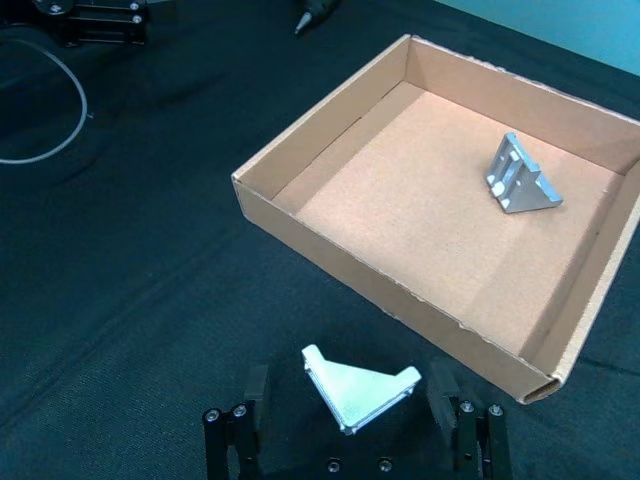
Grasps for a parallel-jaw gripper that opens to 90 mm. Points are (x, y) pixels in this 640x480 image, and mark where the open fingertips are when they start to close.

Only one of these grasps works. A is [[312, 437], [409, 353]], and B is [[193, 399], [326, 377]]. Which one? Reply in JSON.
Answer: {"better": "A", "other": "finger_hits_object"}

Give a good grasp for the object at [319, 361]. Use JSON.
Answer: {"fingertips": [[285, 358], [432, 401]]}

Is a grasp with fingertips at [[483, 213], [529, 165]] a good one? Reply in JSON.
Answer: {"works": true}

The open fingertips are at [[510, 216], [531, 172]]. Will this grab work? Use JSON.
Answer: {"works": true}

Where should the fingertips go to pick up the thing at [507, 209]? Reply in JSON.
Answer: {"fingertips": [[464, 150], [556, 230]]}

